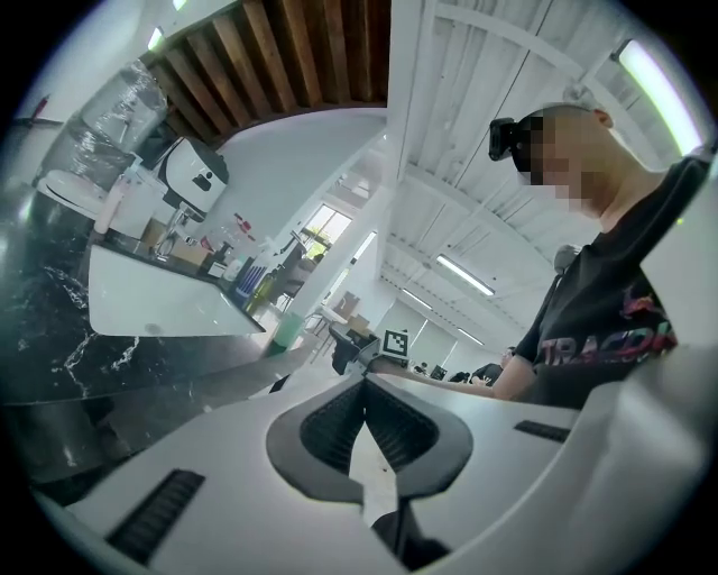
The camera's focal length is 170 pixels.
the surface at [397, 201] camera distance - 254 cm
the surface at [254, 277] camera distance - 59 cm
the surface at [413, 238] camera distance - 334 cm
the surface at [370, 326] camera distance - 486 cm
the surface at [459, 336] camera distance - 398 cm
